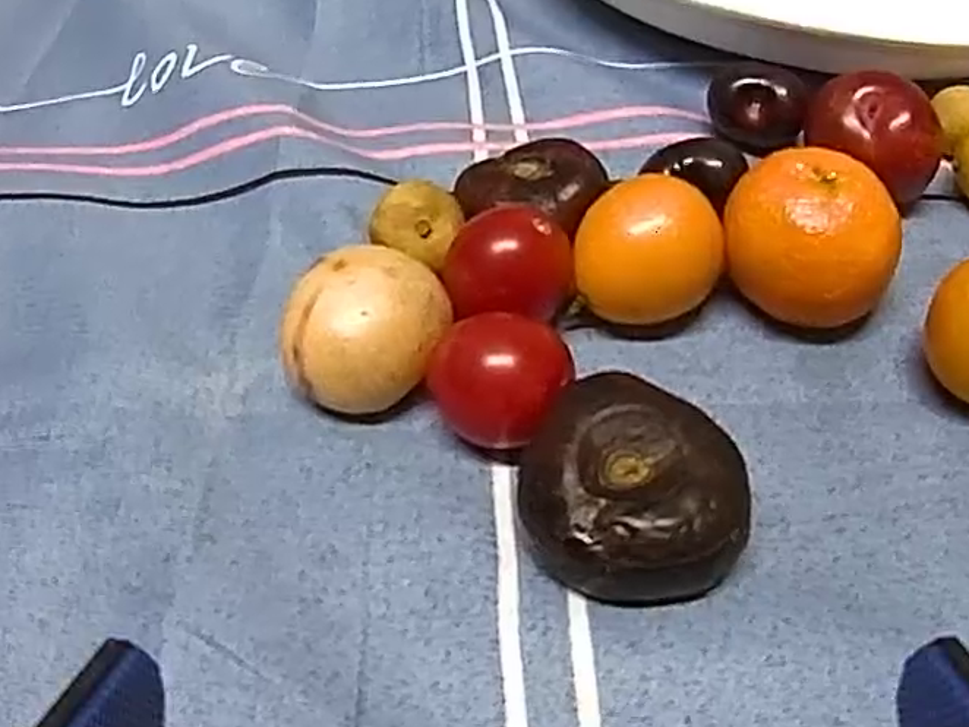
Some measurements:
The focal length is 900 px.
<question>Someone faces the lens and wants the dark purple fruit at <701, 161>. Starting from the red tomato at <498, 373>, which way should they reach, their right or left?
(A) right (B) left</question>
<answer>B</answer>
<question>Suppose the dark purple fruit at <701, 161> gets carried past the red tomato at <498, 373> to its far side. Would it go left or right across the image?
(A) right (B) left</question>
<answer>B</answer>
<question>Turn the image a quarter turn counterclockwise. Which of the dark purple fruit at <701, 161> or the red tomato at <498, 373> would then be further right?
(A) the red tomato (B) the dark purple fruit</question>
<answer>A</answer>
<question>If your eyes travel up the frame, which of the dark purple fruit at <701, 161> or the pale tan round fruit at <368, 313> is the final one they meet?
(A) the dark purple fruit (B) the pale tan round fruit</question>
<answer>A</answer>
